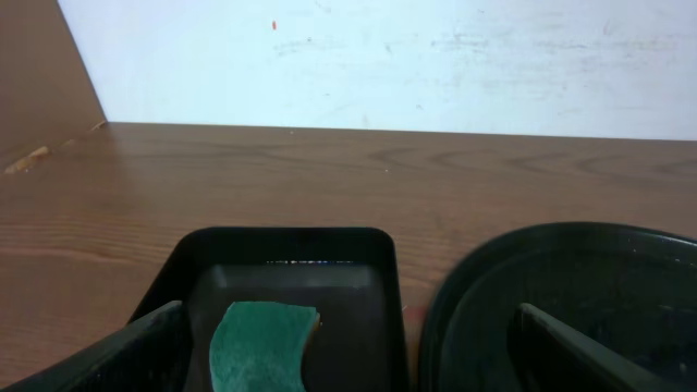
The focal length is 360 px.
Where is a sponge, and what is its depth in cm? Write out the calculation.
Pixel: (263, 333)
Opposite edges: (210, 346), (304, 346)
Apparent span = 304 − 210 = 94 px
Physical span ≈ 6.4 cm
Depth = focal length × physical span / apparent span = 360 × 6.4 / 94 = 24.5 cm
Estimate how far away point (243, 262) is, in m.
0.34
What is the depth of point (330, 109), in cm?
60.0
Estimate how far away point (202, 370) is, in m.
0.25
